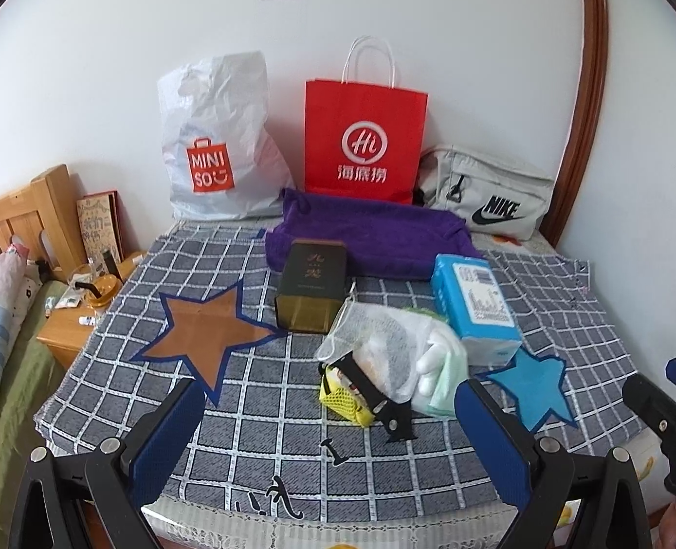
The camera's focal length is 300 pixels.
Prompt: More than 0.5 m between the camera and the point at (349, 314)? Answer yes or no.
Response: no

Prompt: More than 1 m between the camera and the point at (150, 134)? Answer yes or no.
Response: no

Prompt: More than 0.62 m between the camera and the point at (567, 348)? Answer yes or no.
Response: no

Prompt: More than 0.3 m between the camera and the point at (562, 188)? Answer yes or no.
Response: yes

